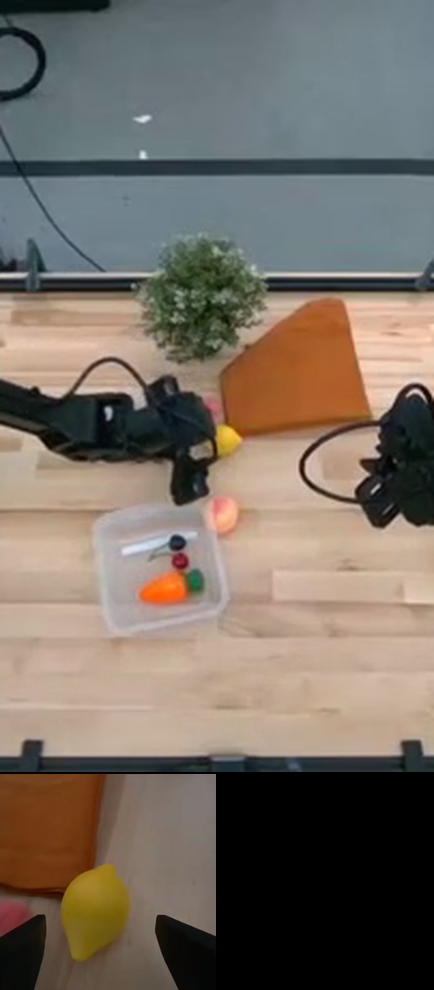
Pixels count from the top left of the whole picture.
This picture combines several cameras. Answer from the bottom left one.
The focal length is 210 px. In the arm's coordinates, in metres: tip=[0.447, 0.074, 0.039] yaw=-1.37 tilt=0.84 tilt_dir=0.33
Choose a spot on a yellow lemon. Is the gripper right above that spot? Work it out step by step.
Yellow lemon: pixel (95, 910)
Spot straight below the gripper: (104, 933)
Error right in the image ≈ -0.004 m
Error up in the image ≈ 0.011 m
Image right, in the arm's axes = (cos(yaw), sin(yaw)) = (cos(-1.37), sin(-1.37)) = (0.199, -0.980)
Image up, in the arm's axes = (-sin(yaw), cos(yaw)) = (0.980, 0.199)
Move = error right · image right + error up · image up = -0.004 · (0.199, -0.980) + 0.011 · (0.980, 0.199) = (0.010, 0.006) m
Target = tip + move = (0.447, 0.074) + (0.010, 0.006) = (0.457, 0.080) m
Distance to move = √(0.010² + 0.006²) = 0.012 m
Lined up (within 0.02 m)? 0.012 < 0.02, so yes
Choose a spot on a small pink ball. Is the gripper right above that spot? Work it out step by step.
Small pink ball: pixel (7, 915)
Spot straight below the gripper: (104, 933)
Error right in the image ≈ -0.066 m
Error up in the image ≈ 0.017 m
Image right, in the arm's axes = (cos(yaw), sin(yaw)) = (cos(-1.37), sin(-1.37)) = (0.199, -0.980)
Image up, in the arm's axes = (-sin(yaw), cos(yaw)) = (0.980, 0.199)
Move = error right · image right + error up · image up = -0.066 · (0.199, -0.980) + 0.017 · (0.980, 0.199) = (0.004, 0.068) m
Target = tip + move = (0.447, 0.074) + (0.004, 0.068) = (0.451, 0.142) m
Distance to move = √(0.004² + 0.068²) = 0.068 m
Lined up (within 0.02 m)? 0.068 ≥ 0.02, so no
